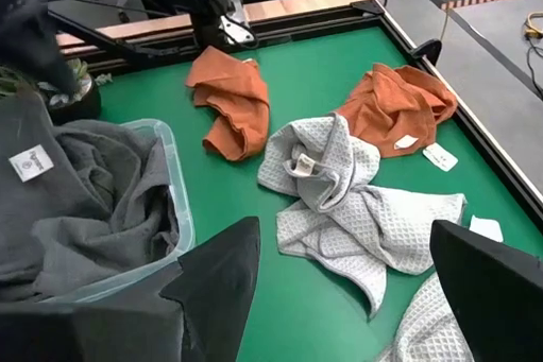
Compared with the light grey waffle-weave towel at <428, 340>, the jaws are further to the left in the image.
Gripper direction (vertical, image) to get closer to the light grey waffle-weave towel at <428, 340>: down.
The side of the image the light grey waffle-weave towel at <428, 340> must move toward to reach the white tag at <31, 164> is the left.
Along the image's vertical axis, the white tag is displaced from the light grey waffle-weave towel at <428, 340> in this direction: up.
